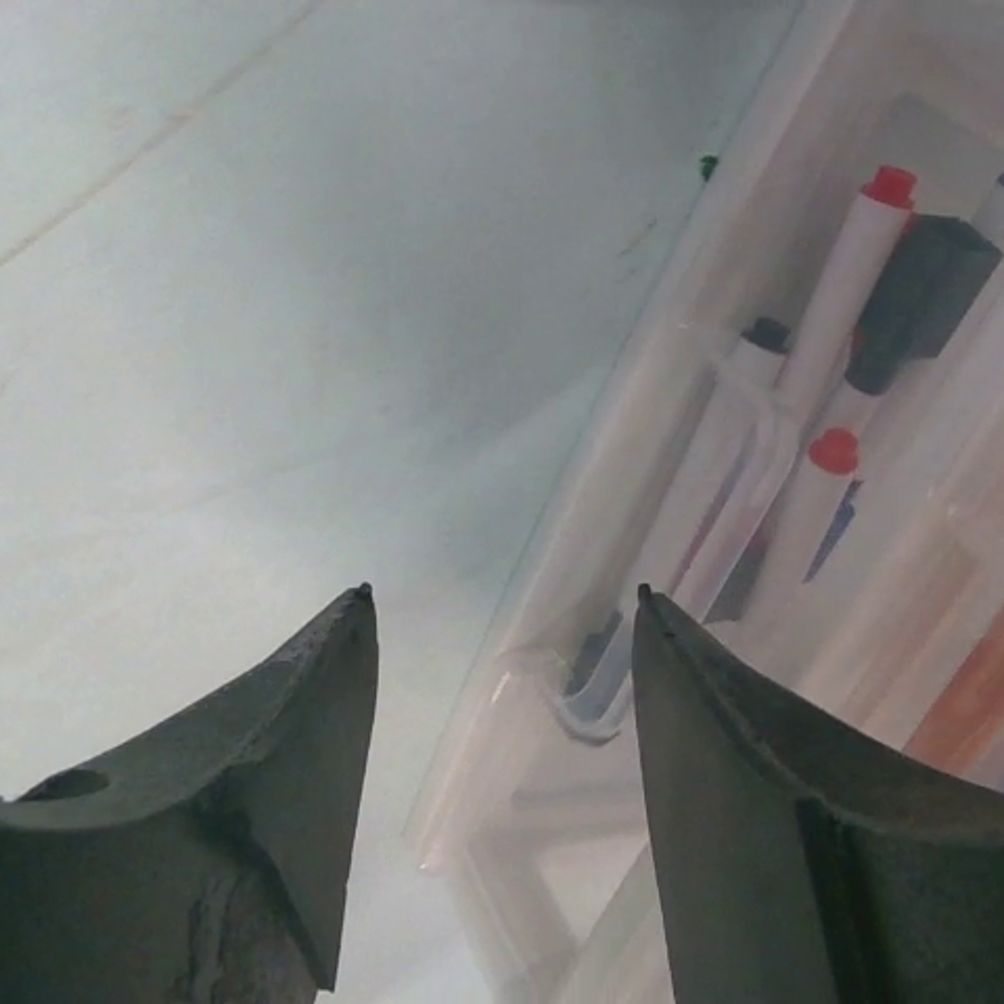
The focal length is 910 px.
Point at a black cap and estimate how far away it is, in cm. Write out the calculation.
Position in the image: (946, 260)
Edges: (860, 391), (967, 223)
Span in pixels = sqrt((967 - 860)^2 + (391 - 223)^2) = 199 px
True span: about 3.5 cm
Depth = focal length * true span / span in pixels = 910 * 3.5 / 199 = 16.0 cm
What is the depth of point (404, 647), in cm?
20.1
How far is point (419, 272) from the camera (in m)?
0.154
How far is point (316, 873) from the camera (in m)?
0.097
